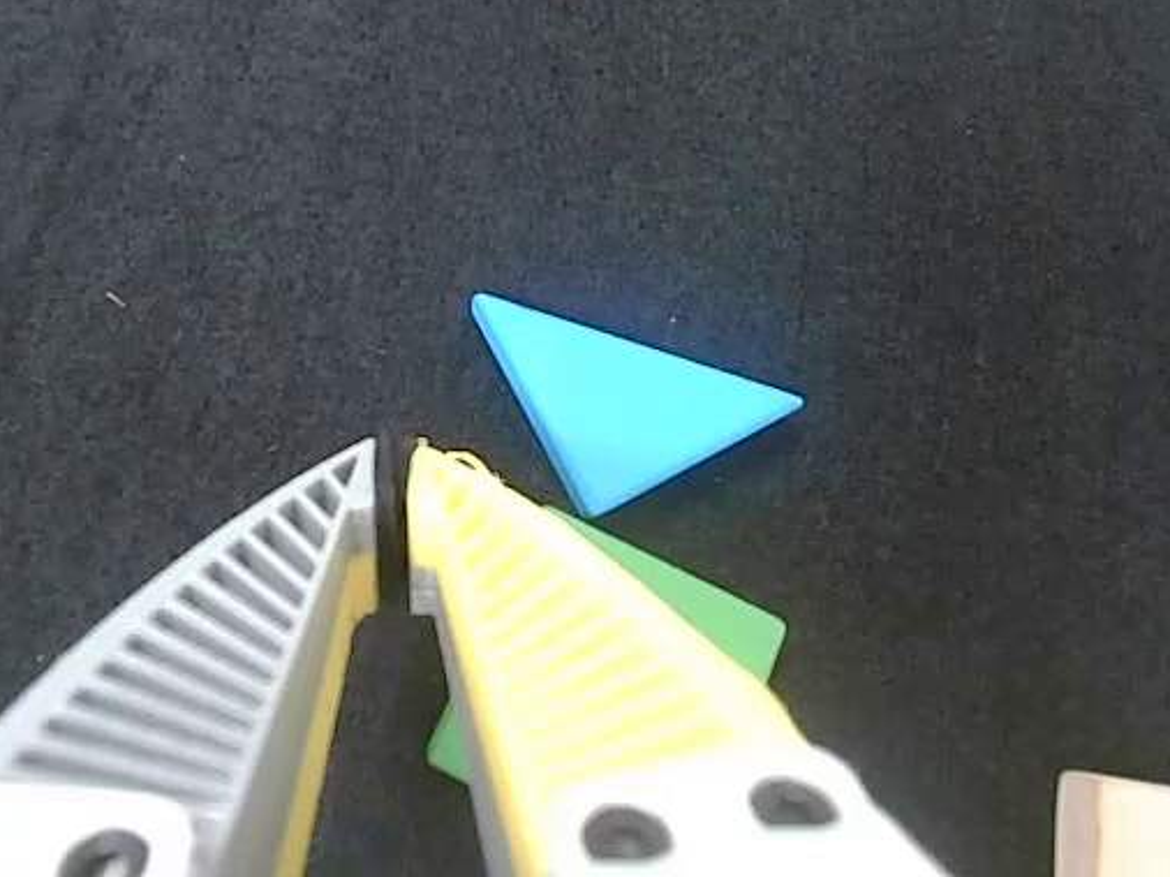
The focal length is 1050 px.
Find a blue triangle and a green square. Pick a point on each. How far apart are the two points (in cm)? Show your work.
Blue triangle: pixel (625, 415), depth ≈ 14.1 cm
Green square: pixel (748, 632), depth ≈ 13.5 cm
Gap across the image ≈ 3.1 cm
Depth gap = 14.1 − 13.5 = 0.6 cm
Distance = √(gap across the image² + depth gap²) = √(3.1² + 0.6²) = 3.2 cm
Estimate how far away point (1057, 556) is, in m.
0.144
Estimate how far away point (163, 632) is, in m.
0.093
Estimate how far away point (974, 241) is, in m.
0.155
